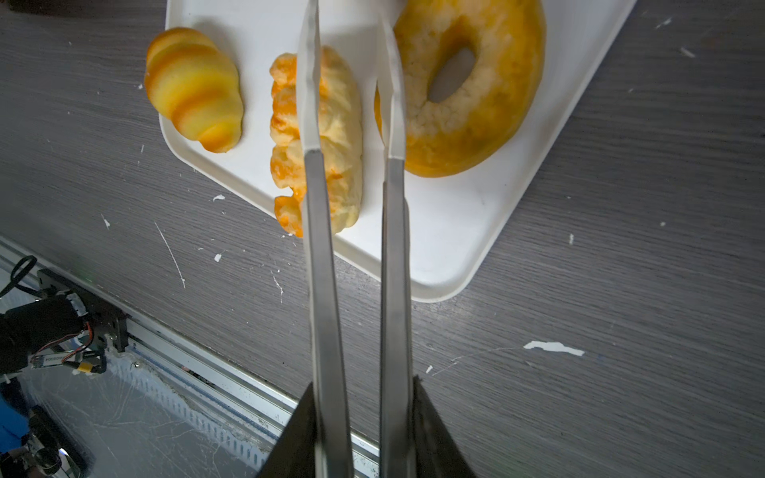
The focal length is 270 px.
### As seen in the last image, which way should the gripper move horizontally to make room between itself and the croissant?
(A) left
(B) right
B

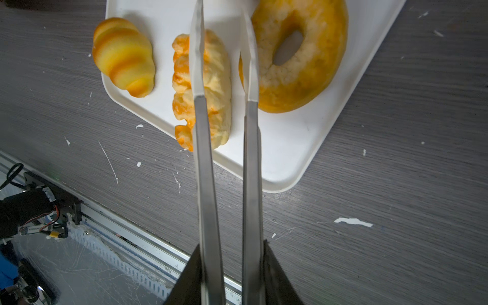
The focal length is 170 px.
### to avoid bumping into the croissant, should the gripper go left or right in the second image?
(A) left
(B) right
B

